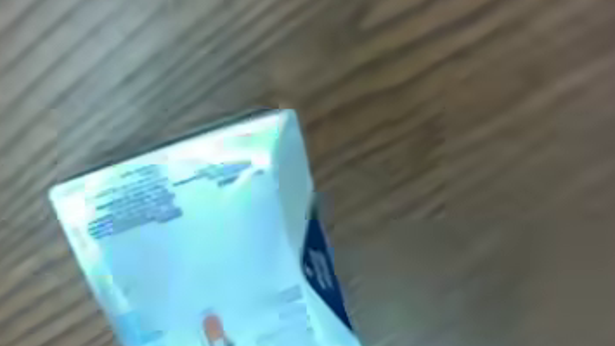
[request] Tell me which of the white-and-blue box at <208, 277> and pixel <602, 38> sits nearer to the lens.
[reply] The white-and-blue box at <208, 277>.
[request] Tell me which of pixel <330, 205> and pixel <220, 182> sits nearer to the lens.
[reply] Pixel <220, 182>.
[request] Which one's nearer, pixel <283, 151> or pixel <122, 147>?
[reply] Pixel <283, 151>.
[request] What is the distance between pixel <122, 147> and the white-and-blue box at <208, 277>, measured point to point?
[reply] ~6.3 centimeters.
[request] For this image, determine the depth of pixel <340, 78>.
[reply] ~20.7 centimeters.
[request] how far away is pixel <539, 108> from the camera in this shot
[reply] ~21.9 centimeters.
